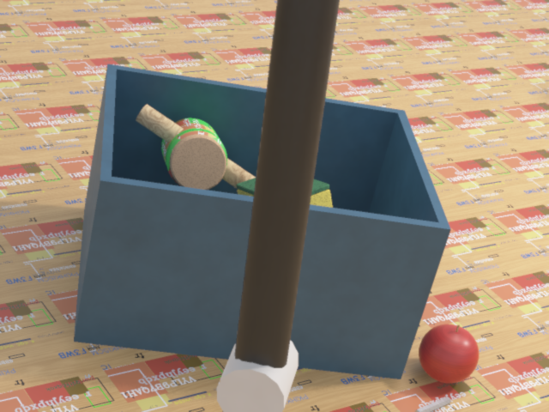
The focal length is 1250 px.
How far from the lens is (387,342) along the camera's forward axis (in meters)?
1.50

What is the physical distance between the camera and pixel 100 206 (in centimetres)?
136.9

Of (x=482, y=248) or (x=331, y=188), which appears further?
(x=482, y=248)

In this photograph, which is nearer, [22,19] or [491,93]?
[22,19]

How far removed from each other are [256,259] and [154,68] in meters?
1.12

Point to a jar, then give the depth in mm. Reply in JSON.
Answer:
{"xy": [195, 155], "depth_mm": 1529}

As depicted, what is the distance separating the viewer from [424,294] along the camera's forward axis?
147.0 cm

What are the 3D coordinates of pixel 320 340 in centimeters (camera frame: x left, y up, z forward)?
(-5.5, -16.0, 149.1)

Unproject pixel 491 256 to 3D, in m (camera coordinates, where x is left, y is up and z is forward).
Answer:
(-0.319, -0.074, 1.842)

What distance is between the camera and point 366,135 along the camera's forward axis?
1.68m

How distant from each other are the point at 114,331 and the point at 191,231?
6.43 inches

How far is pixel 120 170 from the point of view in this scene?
167.7cm

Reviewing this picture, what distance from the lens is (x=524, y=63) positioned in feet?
8.37

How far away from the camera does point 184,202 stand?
1376 millimetres

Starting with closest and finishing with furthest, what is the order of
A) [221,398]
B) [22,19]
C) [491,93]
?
[221,398]
[22,19]
[491,93]

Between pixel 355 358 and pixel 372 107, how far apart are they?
0.35 meters

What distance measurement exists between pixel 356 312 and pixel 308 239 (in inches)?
4.71

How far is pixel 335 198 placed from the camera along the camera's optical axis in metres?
1.73
